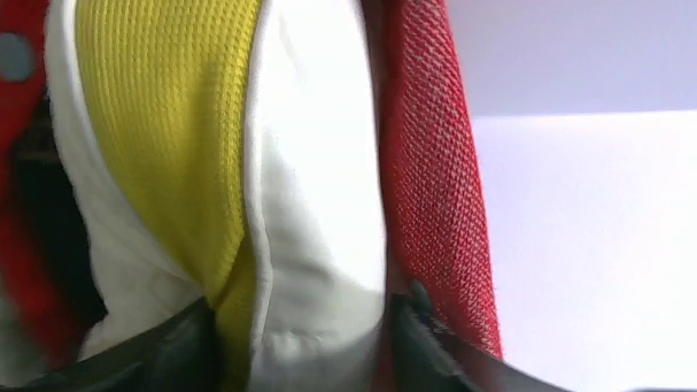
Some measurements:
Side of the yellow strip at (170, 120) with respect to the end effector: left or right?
left

